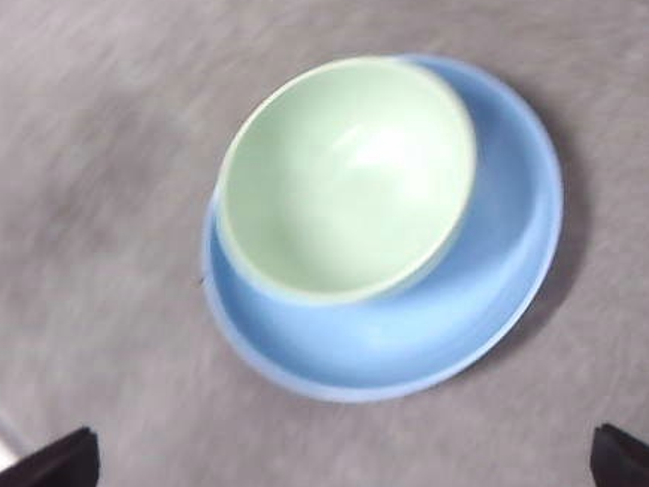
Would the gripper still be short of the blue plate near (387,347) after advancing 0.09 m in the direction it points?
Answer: yes
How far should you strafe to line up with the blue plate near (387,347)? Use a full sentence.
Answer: The left-right offset of the blue plate near (387,347) with respect to the end effector is 0.9 in right.
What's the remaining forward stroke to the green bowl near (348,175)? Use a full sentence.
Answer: For the fingertips to be even with the green bowl near (348,175), the arm must advance 11.1 in.
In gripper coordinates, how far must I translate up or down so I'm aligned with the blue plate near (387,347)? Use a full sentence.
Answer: The TCP, moving up or down in the tool frame to center on the blue plate near (387,347), needs to go 3.4 in down.
